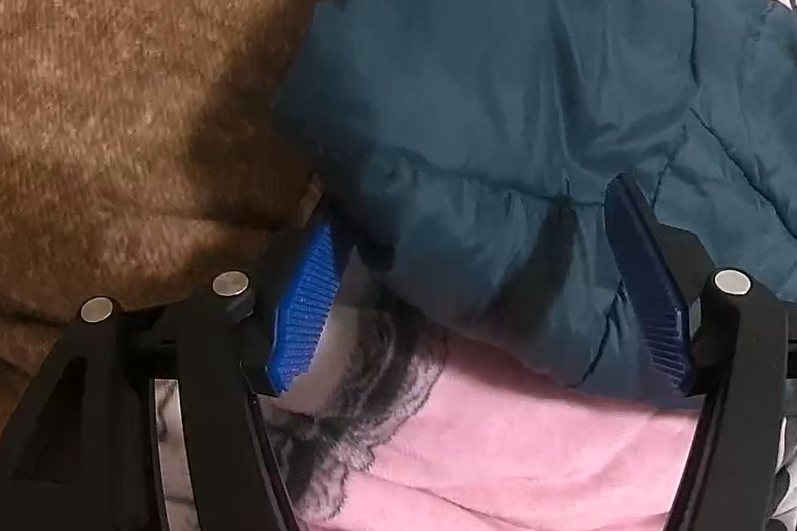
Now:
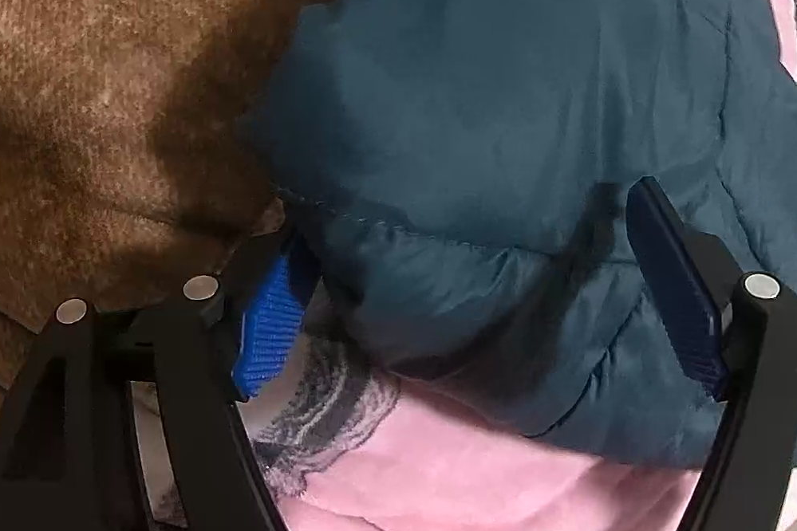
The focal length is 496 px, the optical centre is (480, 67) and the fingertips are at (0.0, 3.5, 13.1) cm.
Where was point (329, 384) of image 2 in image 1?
[381, 348]
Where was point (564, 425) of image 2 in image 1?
[595, 372]
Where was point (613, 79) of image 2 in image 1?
[566, 41]
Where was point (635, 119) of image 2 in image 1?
[593, 76]
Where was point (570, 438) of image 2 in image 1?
[606, 386]
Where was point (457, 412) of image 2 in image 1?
[502, 363]
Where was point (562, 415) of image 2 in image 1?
[591, 362]
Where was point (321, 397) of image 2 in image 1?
[375, 362]
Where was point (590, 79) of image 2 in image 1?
[554, 41]
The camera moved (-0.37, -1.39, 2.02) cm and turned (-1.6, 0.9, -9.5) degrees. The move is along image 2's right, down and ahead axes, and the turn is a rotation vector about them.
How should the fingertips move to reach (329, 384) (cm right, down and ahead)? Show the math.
In image 1: (381, 348)
Lens distortion: too large to triangulate
Depth by eye ≈ 11.9 cm
Right of the camera ≈ -4.4 cm
Down from the camera ≈ 9.4 cm
Offset = (right, down, depth) - fingertips = (-4.4, 9.4, 11.9) - (0.0, 3.5, 13.1) = (-4.4, 5.9, -1.2) cm
Between the fingers? no
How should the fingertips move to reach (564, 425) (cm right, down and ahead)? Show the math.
In image 1: (595, 372)
Lens distortion: too large to triangulate
Depth by eye ≈ 11.8 cm
Right of the camera ≈ 2.5 cm
Down from the camera ≈ 10.7 cm
Offset = (right, down, depth) - fingertips = (2.5, 10.7, 11.8) - (0.0, 3.5, 13.1) = (2.5, 7.2, -1.3) cm
Between the fingers? no
